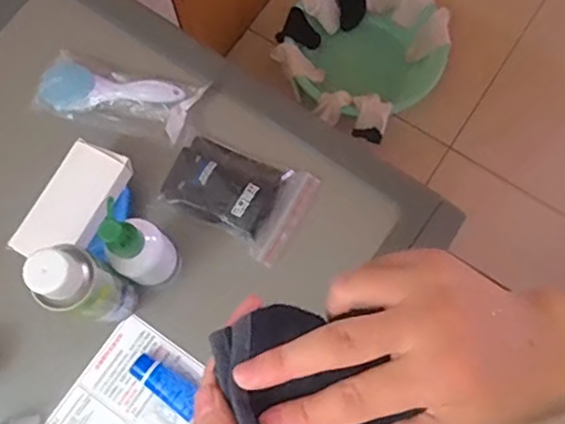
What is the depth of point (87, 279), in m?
0.47
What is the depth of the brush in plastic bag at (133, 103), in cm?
61.0
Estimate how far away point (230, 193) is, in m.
0.57
